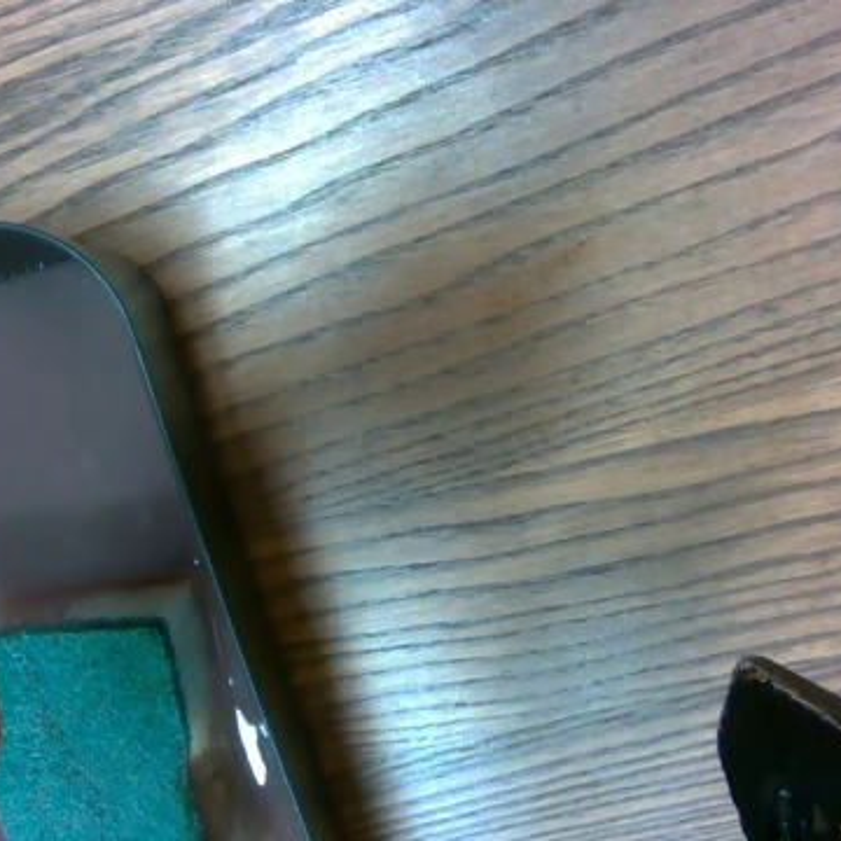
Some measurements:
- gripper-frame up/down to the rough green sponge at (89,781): 0.081 m down.
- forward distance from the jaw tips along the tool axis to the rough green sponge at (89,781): 0.054 m.
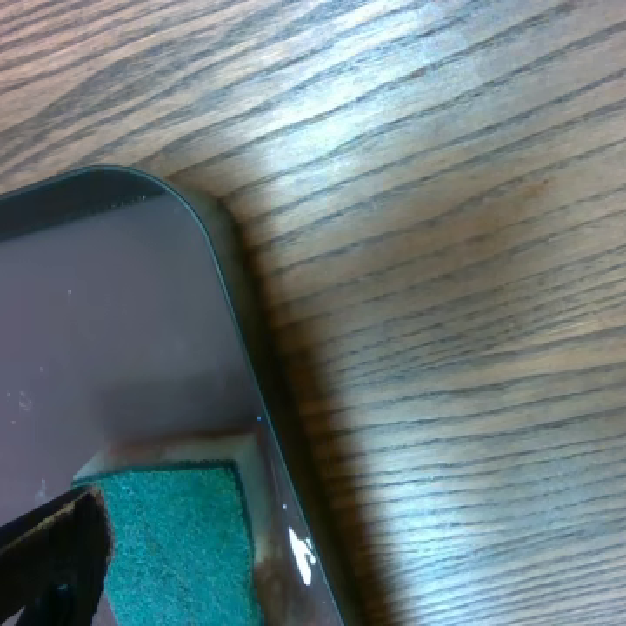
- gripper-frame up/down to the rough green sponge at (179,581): 0.082 m down.
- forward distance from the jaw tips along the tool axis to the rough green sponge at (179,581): 0.055 m.
